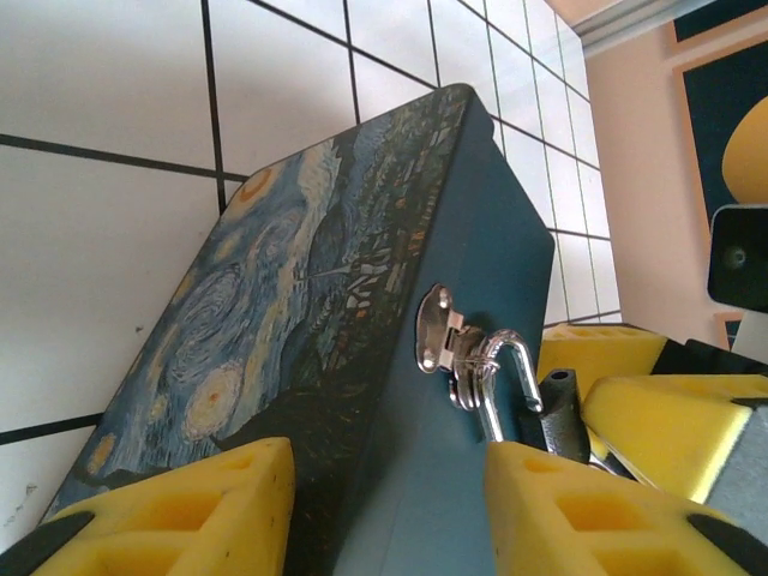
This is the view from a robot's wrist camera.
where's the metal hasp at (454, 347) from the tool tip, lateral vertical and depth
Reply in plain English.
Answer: Reaching the metal hasp at (454, 347) means the fingers travel 0.6 inches right, 0.3 inches up and 1.2 inches forward.
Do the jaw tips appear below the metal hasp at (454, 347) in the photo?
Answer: Yes.
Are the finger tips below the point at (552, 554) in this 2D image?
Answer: No.
